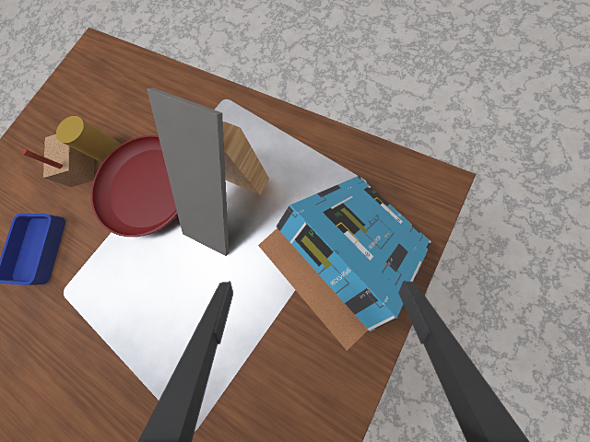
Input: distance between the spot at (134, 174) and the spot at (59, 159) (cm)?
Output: About 10.9 cm.
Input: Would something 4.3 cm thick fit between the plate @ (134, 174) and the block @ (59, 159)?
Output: No.
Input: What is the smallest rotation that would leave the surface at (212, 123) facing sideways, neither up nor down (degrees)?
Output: About 38 degrees.
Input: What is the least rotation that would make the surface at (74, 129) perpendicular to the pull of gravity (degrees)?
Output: About 0 degrees.
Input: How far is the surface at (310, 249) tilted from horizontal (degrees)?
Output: About 45 degrees.
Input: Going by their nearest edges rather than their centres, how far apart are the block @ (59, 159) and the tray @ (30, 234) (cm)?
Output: About 5.4 cm.
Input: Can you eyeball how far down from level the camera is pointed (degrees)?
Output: About 76 degrees.
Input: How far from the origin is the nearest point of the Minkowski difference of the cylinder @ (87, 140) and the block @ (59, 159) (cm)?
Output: About 1.1 cm.
